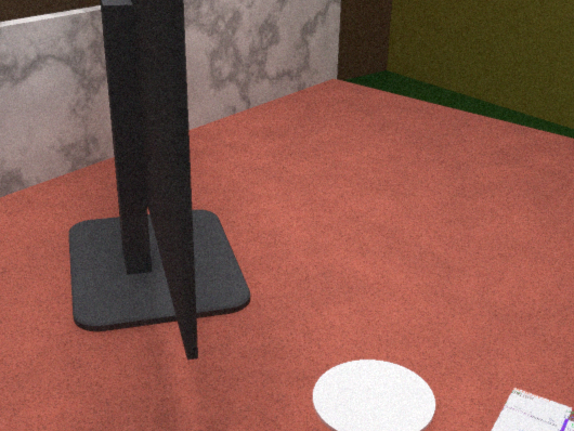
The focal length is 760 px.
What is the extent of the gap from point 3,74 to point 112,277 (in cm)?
31.1

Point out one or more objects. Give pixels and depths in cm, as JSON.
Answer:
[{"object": "monitor", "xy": [151, 153], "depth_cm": 66.8}, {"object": "coaster", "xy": [374, 402], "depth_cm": 62.3}]

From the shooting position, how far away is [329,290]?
0.785 metres

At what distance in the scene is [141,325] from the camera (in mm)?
721

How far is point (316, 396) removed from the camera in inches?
24.75

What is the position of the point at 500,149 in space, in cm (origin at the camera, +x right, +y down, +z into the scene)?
(33.1, -10.2, 115.8)

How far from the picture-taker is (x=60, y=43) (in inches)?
38.16

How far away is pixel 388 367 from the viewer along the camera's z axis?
0.664 metres

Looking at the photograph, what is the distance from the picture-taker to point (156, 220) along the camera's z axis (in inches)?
27.05

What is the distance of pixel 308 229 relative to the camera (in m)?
0.908

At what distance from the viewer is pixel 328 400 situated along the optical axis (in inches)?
24.61

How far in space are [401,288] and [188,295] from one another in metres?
0.323

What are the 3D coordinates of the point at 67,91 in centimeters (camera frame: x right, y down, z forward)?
(-28.2, -15.9, 99.9)
